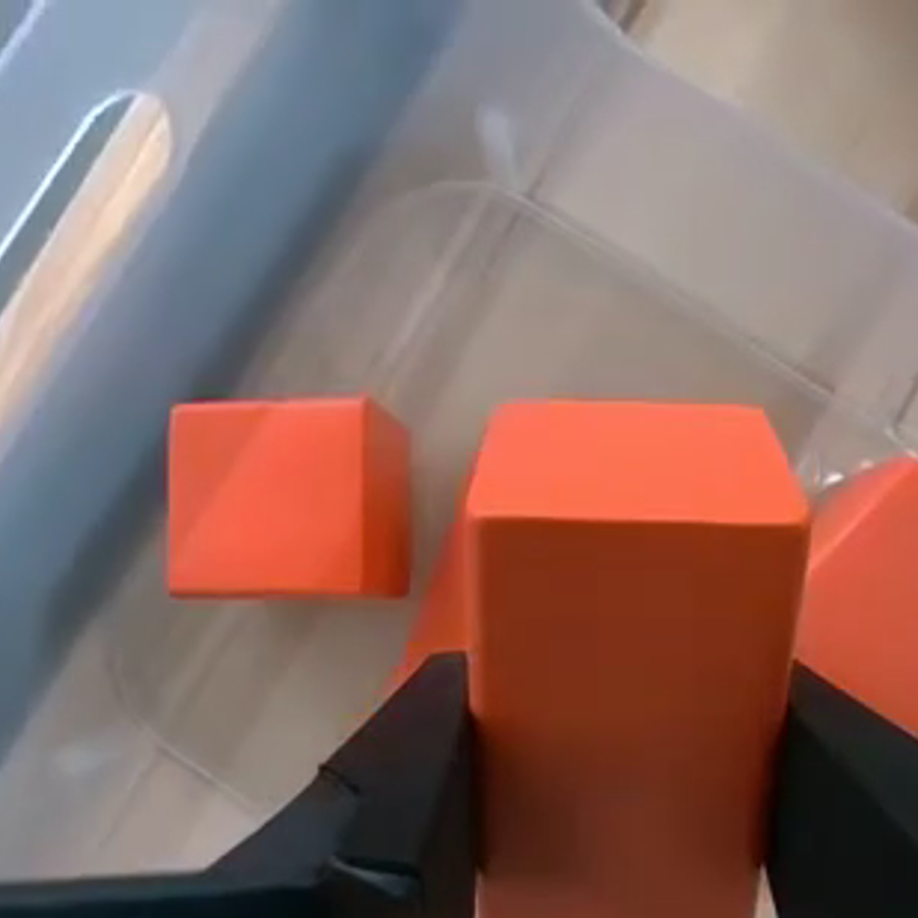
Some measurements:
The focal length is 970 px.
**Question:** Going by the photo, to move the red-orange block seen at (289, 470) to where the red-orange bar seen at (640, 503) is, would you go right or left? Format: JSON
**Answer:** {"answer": "right"}

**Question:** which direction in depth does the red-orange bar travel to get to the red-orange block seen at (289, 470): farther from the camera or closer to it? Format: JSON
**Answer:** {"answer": "farther"}

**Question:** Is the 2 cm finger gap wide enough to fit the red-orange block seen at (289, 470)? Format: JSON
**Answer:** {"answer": false}

